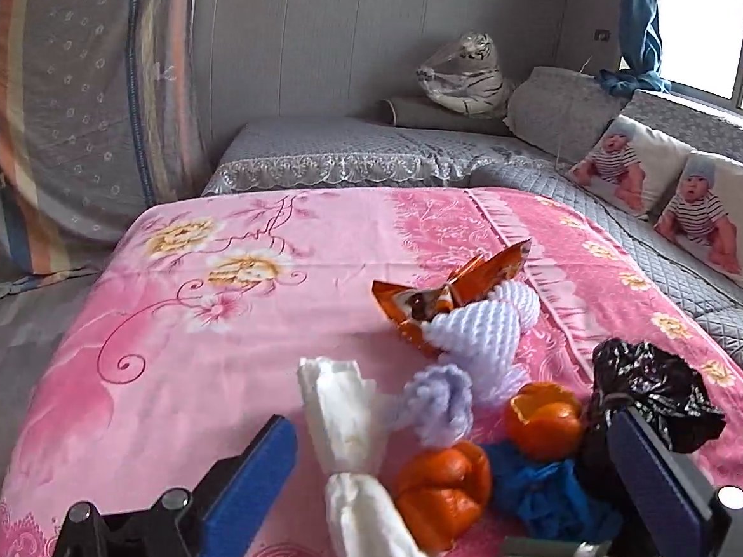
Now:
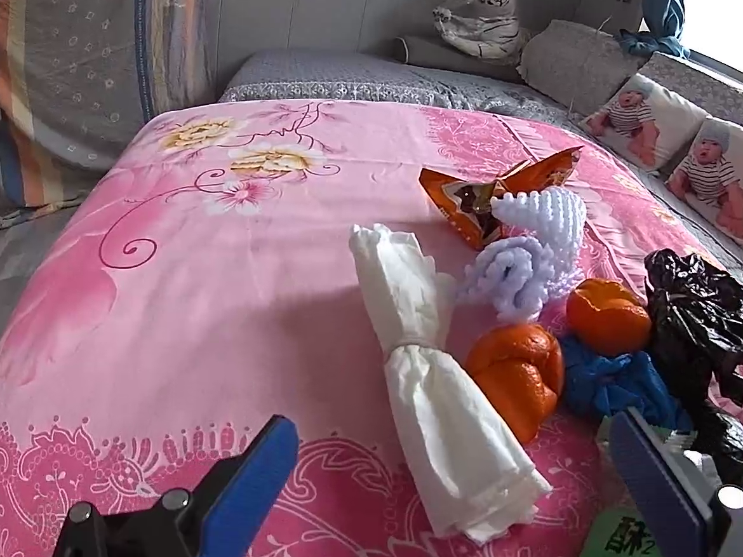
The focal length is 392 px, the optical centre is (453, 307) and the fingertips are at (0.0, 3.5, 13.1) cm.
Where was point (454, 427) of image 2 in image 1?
[372, 546]
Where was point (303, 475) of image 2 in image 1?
out of view
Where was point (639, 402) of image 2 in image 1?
[557, 514]
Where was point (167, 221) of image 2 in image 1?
[153, 337]
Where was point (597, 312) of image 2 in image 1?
[525, 425]
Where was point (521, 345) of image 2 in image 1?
[434, 474]
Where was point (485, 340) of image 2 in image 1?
[408, 465]
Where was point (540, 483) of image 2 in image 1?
out of view
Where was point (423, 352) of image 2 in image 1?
[353, 479]
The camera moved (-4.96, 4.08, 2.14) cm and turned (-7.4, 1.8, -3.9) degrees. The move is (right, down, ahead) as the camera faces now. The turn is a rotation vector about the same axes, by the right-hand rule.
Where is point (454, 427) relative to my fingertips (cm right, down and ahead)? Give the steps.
In image 1: (372, 546)
Lens distortion: too large to triangulate
Depth by eye ≈ 14.3 cm
Right of the camera = (x - centre x) · depth / focal length = (454 - 453) · 14.3 / 392 = 0.0 cm
Down from the camera = (y - centre y) · depth / focal length = (427 - 307) · 14.3 / 392 = 4.4 cm
Offset = (right, down, depth) - fingertips = (0.0, 4.4, 14.3) - (0.0, 3.5, 13.1) = (0.0, 0.9, 1.2) cm
Would closing now pinch that exact spot? maybe
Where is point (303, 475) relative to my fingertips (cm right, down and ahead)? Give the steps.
In image 1: out of view, so can't triangulate
Depth by eye ≈ 14.3 cm
Right of the camera ≈ -6.2 cm
Down from the camera ≈ 7.0 cm
Offset = (right, down, depth) - fingertips = (-6.2, 7.0, 14.3) - (0.0, 3.5, 13.1) = (-6.2, 3.5, 1.2) cm
Would closing now pinch that exact spot? no
